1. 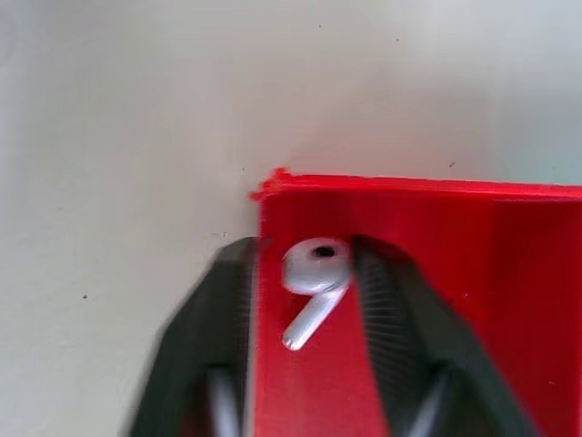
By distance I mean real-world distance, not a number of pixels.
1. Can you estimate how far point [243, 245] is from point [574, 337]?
9.9 cm
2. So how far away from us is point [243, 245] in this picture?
8.5 cm
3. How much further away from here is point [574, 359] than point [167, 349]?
4.0 cm
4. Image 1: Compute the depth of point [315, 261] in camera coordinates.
9.6 cm
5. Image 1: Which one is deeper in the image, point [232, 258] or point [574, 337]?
point [574, 337]
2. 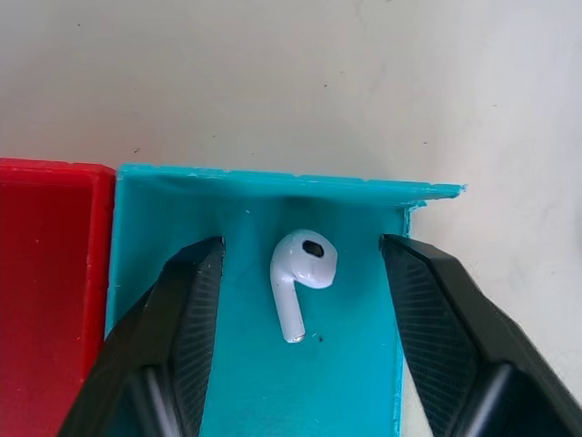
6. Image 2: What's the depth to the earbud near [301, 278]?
9.7 cm
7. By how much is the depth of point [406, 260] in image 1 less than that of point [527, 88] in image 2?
4.0 cm
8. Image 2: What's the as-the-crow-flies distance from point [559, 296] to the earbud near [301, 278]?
9.1 cm
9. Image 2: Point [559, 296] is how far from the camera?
11.9 cm
